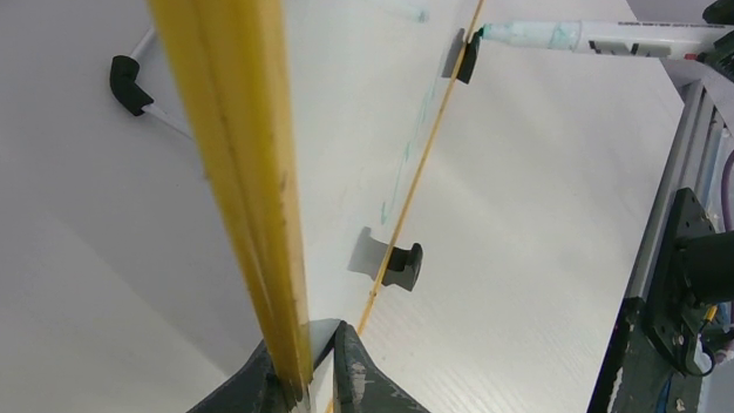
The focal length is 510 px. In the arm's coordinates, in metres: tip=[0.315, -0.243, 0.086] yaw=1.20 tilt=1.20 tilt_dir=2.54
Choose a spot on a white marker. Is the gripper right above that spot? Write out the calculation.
White marker: pixel (675, 41)
Spot straight below the gripper: (216, 357)
Error right in the picture ≈ 0.092 m
Error up in the picture ≈ 0.088 m
Picture right, in the arm's axes = (cos(yaw), sin(yaw)) = (cos(1.20), sin(1.20)) = (0.362, 0.932)
Picture up, in the arm's axes = (-sin(yaw), cos(yaw)) = (-0.932, 0.362)
Move = error right · picture right + error up · picture up = 0.092 · (0.362, 0.932) + 0.088 · (-0.932, 0.362) = (-0.049, 0.118) m
Goal = tip + move = (0.315, -0.243) + (-0.049, 0.118) = (0.266, -0.125) m
Distance to move = √((-0.049)² + 0.118²) = 0.128 m
Lined up (within 0.02 m)? 0.128 ≥ 0.02, so no
